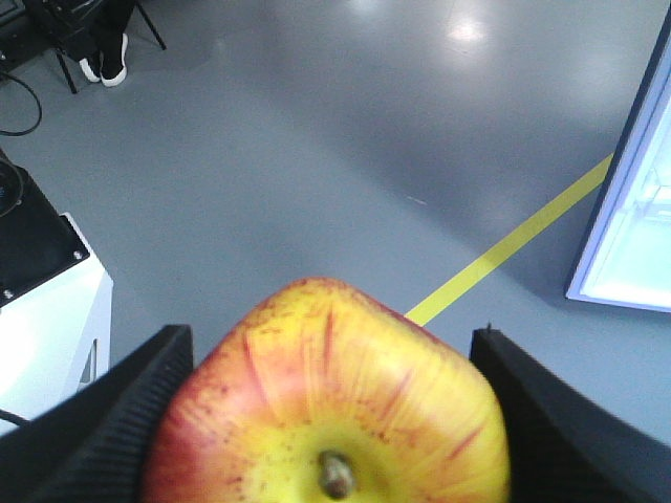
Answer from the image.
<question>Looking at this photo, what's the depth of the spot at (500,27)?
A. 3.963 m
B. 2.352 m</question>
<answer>B</answer>
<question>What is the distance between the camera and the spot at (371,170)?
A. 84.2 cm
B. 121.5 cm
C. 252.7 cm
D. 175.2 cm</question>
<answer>D</answer>
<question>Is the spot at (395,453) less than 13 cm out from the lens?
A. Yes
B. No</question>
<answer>A</answer>
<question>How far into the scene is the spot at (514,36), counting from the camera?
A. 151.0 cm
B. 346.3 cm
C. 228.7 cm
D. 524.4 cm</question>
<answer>C</answer>
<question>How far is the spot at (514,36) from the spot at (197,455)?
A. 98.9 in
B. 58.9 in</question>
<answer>A</answer>
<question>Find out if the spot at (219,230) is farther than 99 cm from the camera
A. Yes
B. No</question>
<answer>A</answer>
